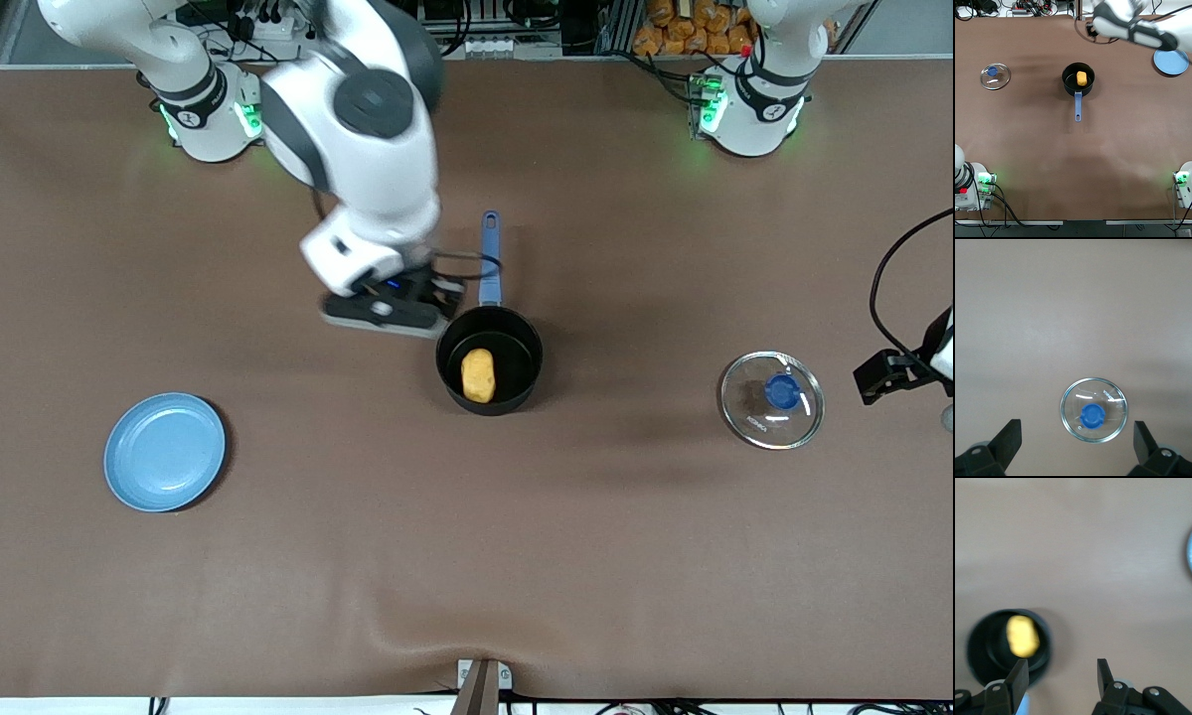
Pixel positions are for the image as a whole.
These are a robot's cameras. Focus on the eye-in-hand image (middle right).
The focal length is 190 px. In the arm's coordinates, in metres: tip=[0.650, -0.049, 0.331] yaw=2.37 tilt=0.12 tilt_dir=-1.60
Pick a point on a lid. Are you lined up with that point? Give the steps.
Lid: pixel (1093, 416)
Going straight down, the gripper lands at: (1096, 383)
Gap right in the picture ≈ -0.007 m
Gap up in the picture ≈ -0.069 m
Picture right, in the arm's axes = (cos(yaw), sin(yaw)) = (cos(2.37), sin(2.37)) = (-0.717, 0.697)
Picture up, in the arm's axes = (-sin(yaw), cos(yaw)) = (-0.697, -0.717)
Move = gap right * picture right + gap up * picture up = -0.007 * (-0.717, 0.697) + (-0.069) * (-0.697, -0.717) = (0.053, 0.045) m
New position = tip + move = (0.650, -0.049) + (0.053, 0.045) = (0.703, -0.004) m
Distance to move = sqrt(0.053^2 + 0.045^2) = 0.070 m
Lined up (within 0.02 m)? 0.070 >= 0.02, so no
